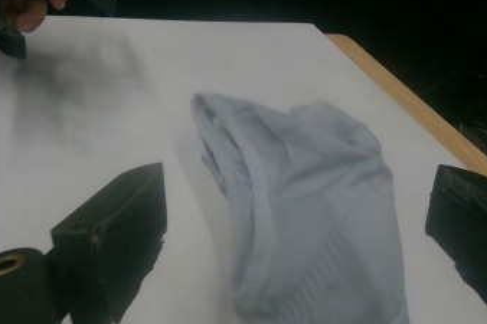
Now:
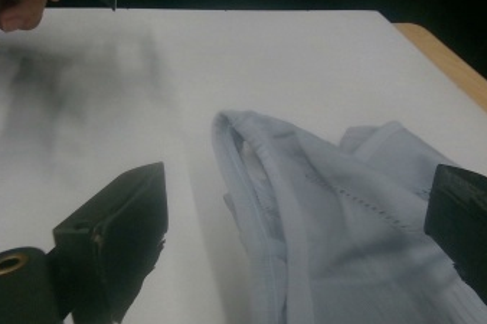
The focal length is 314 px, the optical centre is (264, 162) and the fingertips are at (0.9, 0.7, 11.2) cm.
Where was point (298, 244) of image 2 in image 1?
[259, 179]
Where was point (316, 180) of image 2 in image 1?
[268, 137]
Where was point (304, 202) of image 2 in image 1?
[262, 154]
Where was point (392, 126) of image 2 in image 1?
[320, 102]
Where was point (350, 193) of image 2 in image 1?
[292, 140]
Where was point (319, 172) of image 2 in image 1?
[270, 130]
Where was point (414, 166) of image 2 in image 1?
[334, 127]
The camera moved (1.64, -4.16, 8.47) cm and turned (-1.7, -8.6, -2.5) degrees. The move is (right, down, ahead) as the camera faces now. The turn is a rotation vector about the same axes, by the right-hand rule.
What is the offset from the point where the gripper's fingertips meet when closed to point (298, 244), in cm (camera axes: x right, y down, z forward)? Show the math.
Match in image 1: (259, 179)
Lens distortion: small
Without the rotation = (259, 179) rotated by (1.7, 8.6, 2.5) degrees = (306, 171)
Disparity in y = 171 - 244 = -73 px
Pixels from centre = 171 - 162 = 9 px
Depth = (focal length × move down - pixels from centre × move ahead) / disparity = (314 × (-4.16) - 9 × 8.47) / (-73) = (-1306.24 - 76.23) / (-73) = -1382.47 / (-73) = 18.9 cm
Right of the camera = (x - centre x) × depth / focal length = (298 - 264) × 18.9 / 314 = 2.0 cm
Down from the camera = (y - centre y) × depth / focal length = (244 - 162) × 18.9 / 314 = 4.9 cm
From the fingertips = (right, down, depth) - fingertips = (2.0, 4.9, 18.9) - (0.9, 0.7, 11.2) = (1.1, 4.2, 7.7) cm
If I closed now, would that point be between the fingertips? no
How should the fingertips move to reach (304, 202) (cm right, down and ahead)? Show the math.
Match in image 1: (262, 154)
Lens distortion: small
Without the rotation = (262, 154) rotated by (1.7, 8.6, 2.5) degrees = (310, 145)
Disparity in y = 145 - 202 = -57 px
Pixels from centre = 145 - 162 = -17 px
Depth = (focal length × move down - pixels from centre × move ahead) / disparity = (314 × (-4.16) - (-17) × 8.47) / (-57) = (-1306.24 - (-143.99)) / (-57) = -1162.25 / (-57) = 20.4 cm
Right of the camera = (x - centre x) × depth / focal length = (304 - 264) × 20.4 / 314 = 2.6 cm
Down from the camera = (y - centre y) × depth / focal length = (202 - 162) × 20.4 / 314 = 2.6 cm
From the fingertips = (right, down, depth) - fingertips = (2.6, 2.6, 20.4) - (0.9, 0.7, 11.2) = (1.7, 1.9, 9.2) cm
If I closed now, would that point be between the fingertips? no
